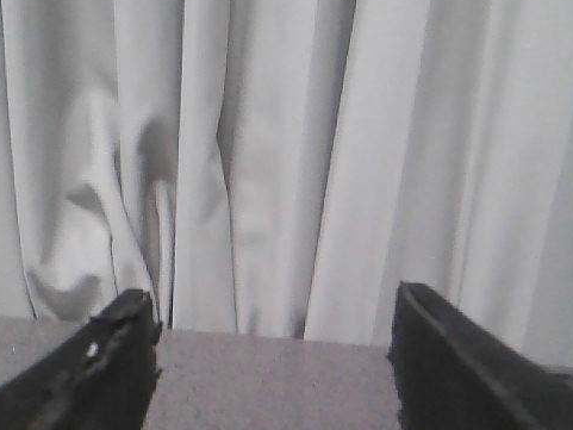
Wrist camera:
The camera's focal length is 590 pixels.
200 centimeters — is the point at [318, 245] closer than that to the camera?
yes
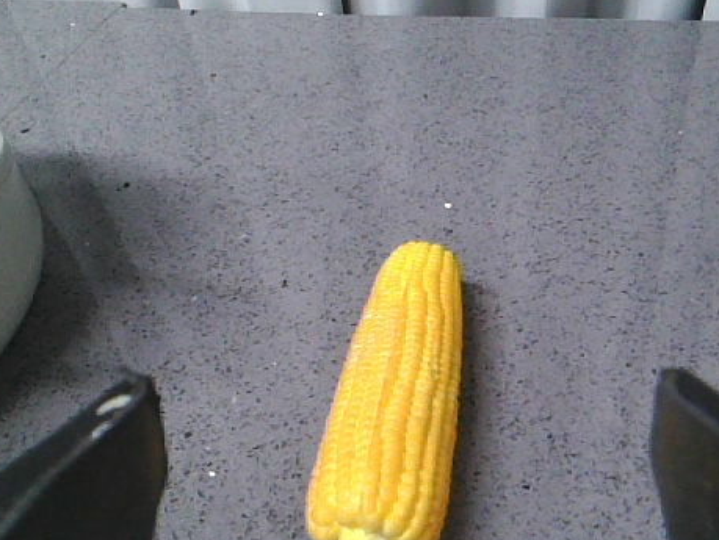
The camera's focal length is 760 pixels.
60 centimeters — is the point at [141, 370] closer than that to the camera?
yes
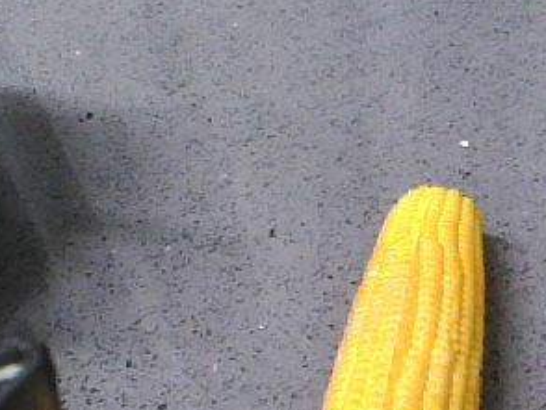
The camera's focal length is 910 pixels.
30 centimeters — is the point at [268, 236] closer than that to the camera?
no
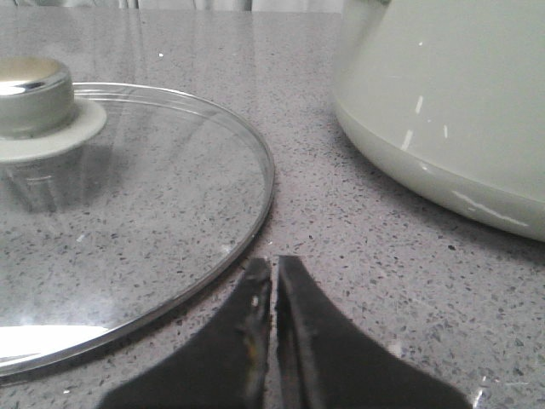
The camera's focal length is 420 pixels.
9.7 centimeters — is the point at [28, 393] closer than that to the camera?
no
